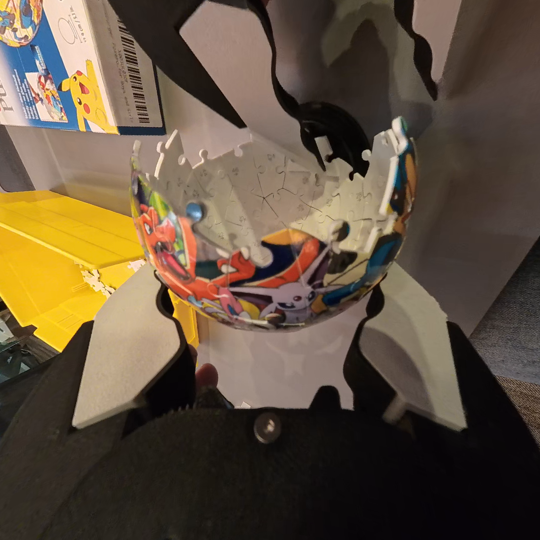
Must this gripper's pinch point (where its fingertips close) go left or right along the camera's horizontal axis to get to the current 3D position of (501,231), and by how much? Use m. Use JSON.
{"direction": "right", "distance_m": 0.143}

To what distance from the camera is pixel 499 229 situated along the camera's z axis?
5.52 inches

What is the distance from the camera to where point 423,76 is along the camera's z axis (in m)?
0.102

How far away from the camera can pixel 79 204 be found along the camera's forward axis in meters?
0.294

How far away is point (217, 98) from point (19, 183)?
0.476 meters

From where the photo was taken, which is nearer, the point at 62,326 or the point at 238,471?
the point at 238,471

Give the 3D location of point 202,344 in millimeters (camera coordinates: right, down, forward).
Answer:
(-106, 116, 355)

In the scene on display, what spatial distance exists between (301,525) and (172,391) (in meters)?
0.046

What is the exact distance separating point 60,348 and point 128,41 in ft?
1.264

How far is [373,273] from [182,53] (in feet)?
0.337

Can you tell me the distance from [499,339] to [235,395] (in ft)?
1.165

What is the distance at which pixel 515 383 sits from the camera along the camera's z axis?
891 mm

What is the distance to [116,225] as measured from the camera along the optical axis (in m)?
0.248

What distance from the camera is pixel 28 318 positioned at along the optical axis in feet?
1.195

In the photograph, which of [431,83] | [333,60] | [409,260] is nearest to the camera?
[431,83]

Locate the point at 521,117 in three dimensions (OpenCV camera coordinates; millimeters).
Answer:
(129, -78, 116)

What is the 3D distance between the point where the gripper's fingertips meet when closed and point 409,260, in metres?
0.108

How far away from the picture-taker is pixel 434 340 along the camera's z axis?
7.3 cm

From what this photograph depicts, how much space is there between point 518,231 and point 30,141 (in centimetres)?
51.8

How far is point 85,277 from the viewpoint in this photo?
40.4 centimetres

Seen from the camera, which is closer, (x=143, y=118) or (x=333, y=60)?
(x=333, y=60)

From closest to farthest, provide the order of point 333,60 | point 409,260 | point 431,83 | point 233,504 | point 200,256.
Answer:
1. point 233,504
2. point 200,256
3. point 431,83
4. point 333,60
5. point 409,260

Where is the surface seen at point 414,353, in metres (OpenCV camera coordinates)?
(0.044, 0.025, 0.068)

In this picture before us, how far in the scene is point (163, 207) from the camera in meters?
0.062

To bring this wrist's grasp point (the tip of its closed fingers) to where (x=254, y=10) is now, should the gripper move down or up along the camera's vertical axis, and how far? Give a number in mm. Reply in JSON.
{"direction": "up", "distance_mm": 74}

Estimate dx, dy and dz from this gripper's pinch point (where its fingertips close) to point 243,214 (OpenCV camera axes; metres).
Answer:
(-0.021, -0.033, 0.035)

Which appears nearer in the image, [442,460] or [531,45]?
[442,460]
